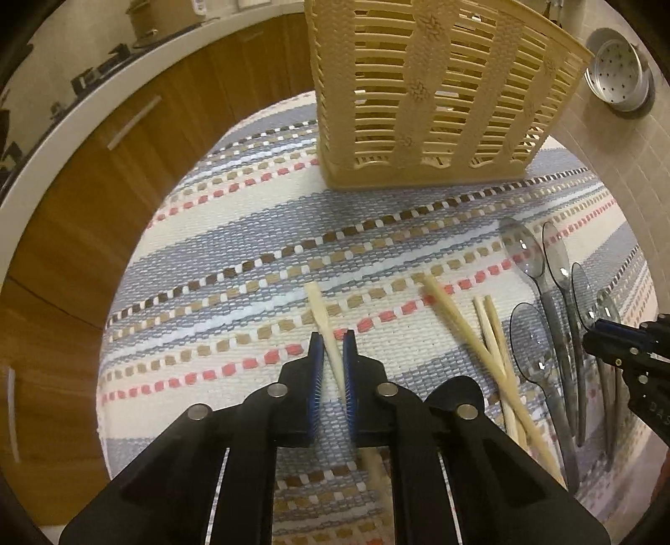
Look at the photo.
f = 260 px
<question>depth of the pale chopstick seen at (321,309)
In centimetres, please.</question>
<answer>13.8 cm</answer>
<question>Please determine how far apart the surface at (333,183) and the surface at (449,302) are. In centimetres, please.</question>
<answer>10.8 cm</answer>
<question>Range to the striped cloth seen at (235,235), in centimetres?</question>
<answer>16.0 cm</answer>
<question>From the pale chopstick seen at (321,309), how far is the striped cloth seen at (235,235), in centimetres?</question>
<answer>7.8 cm</answer>
<question>Depth reading at the surface at (438,198), in centimetres?</question>
<answer>16.7 cm</answer>
<question>between the surface at (449,302) and the surface at (258,221) which is further from camera</question>
<answer>the surface at (258,221)</answer>
<question>Check whether the distance from the camera to the surface at (168,249) is below 8.3 cm. Write 1 for yes and 0 for no.</question>
<answer>0</answer>
<question>Which of the two, the surface at (375,322) or the surface at (333,183), is further from the camera?</question>
<answer>the surface at (333,183)</answer>
